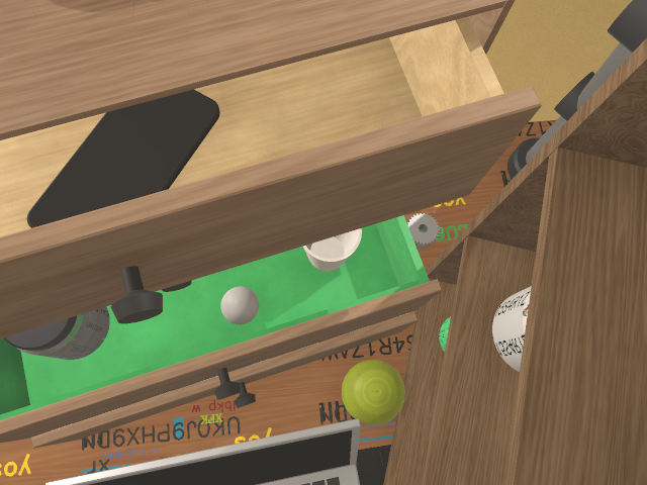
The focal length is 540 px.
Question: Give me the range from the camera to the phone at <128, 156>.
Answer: About 379 mm

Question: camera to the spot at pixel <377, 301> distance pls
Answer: About 511 mm

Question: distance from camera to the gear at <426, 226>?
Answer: About 796 mm

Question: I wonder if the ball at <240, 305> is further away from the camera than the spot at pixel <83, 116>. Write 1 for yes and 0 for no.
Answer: 1

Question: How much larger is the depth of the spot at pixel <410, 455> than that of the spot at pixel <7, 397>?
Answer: About 159 mm

